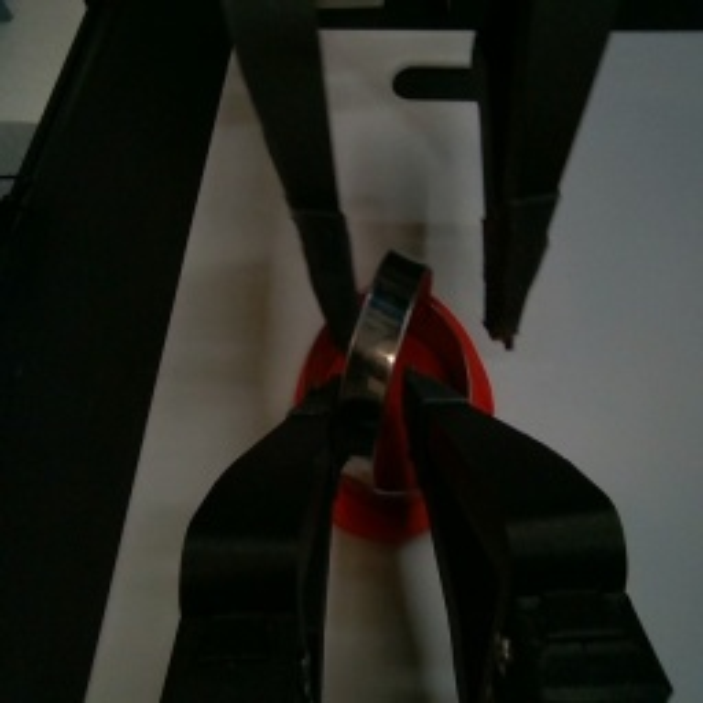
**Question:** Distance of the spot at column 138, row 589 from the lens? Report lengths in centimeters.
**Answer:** 16.6 cm

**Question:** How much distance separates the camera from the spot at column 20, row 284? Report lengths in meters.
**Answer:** 0.215 m

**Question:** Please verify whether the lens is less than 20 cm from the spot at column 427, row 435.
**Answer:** yep

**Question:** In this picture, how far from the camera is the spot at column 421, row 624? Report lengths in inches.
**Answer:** 6.2 in

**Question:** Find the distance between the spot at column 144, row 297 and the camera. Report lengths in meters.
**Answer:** 0.208 m

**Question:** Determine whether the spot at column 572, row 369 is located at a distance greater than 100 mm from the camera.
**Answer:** yep

